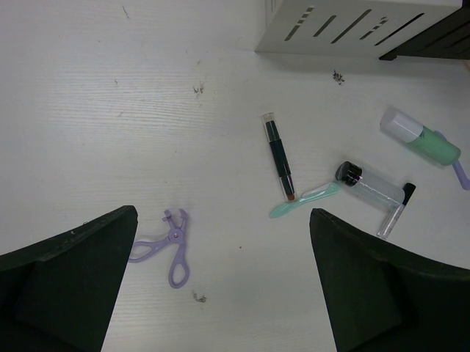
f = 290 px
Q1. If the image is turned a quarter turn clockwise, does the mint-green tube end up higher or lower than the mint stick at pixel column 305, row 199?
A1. Lower

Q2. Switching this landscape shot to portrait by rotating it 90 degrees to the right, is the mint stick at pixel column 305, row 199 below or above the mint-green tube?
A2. Above

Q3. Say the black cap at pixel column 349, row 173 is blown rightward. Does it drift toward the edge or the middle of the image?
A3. The edge

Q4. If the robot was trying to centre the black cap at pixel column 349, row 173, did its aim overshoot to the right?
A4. No

